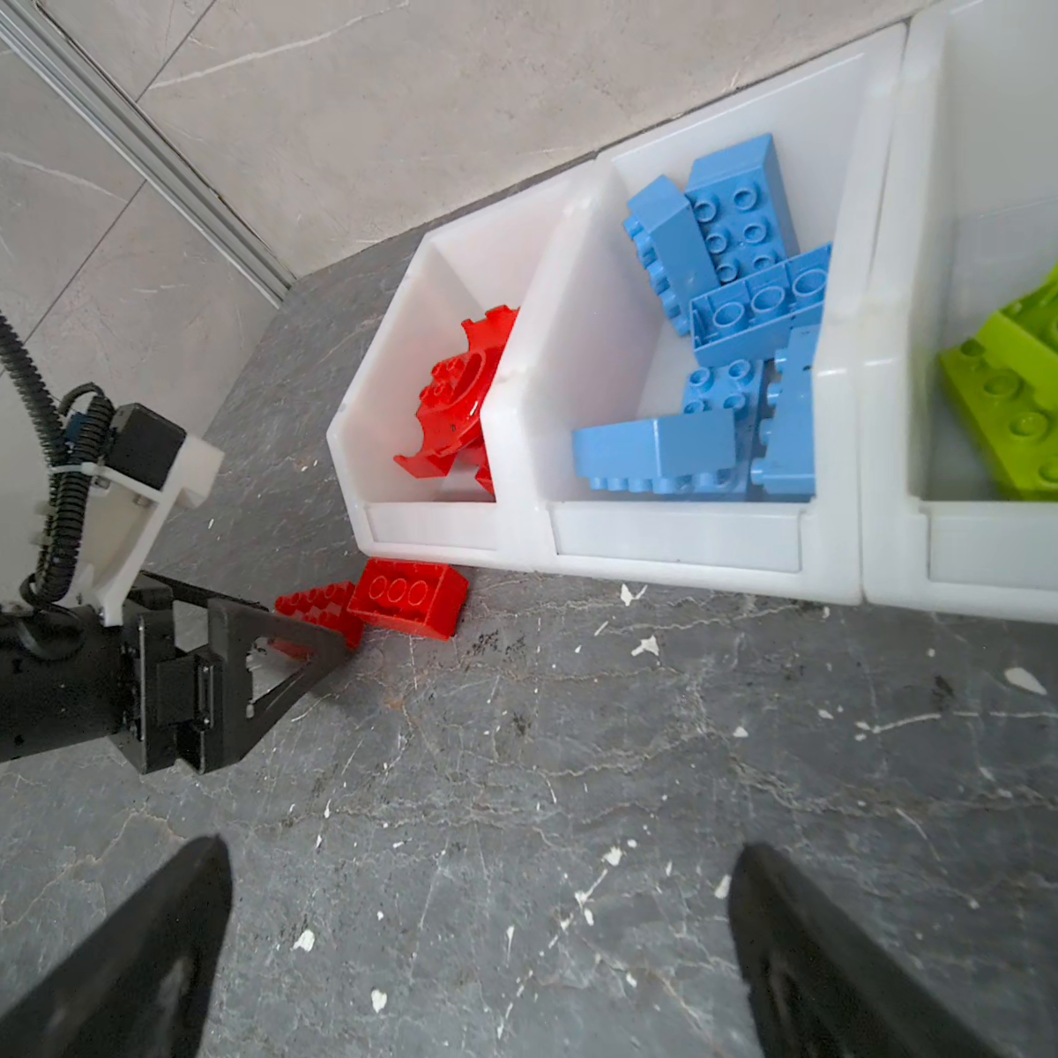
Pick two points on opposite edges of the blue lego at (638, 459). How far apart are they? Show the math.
True span ≈ 6.3 cm
Edges: (576, 469), (735, 445)
Span in the image = √((735 - 576)² + (469 - 445)²) = 161 px
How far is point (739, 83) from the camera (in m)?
0.408
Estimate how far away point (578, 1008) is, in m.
0.193
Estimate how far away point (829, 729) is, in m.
0.188
